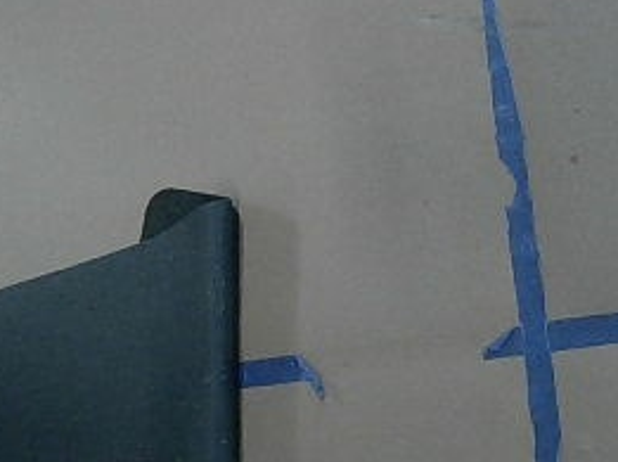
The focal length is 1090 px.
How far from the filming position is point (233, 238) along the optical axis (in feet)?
1.355

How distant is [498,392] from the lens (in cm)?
36.6

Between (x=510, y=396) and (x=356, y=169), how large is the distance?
0.328ft

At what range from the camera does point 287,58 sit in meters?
0.420

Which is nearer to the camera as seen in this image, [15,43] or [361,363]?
[361,363]

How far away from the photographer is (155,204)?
440 mm

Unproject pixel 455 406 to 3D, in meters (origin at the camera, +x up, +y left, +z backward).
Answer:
(-0.060, -0.050, -0.372)

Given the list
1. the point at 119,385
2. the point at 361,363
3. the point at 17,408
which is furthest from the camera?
the point at 17,408

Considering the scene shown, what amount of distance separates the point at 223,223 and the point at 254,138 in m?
0.037

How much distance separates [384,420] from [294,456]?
0.126 feet

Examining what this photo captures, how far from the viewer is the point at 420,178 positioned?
0.388m

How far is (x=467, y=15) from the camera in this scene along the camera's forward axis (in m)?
0.386

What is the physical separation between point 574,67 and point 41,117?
0.761ft

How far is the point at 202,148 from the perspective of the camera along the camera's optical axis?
1.424ft

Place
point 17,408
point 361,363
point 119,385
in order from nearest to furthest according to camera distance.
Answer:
point 361,363 < point 119,385 < point 17,408

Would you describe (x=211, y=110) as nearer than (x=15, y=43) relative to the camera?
Yes

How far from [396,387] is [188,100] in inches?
5.69

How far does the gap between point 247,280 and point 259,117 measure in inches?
2.48

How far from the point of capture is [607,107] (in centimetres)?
35.9

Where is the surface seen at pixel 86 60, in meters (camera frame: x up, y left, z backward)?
(0.072, 0.094, -0.468)

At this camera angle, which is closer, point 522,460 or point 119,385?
point 522,460

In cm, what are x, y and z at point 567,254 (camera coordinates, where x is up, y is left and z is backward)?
(-0.8, -8.6, -35.9)

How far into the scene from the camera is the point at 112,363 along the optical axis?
433mm
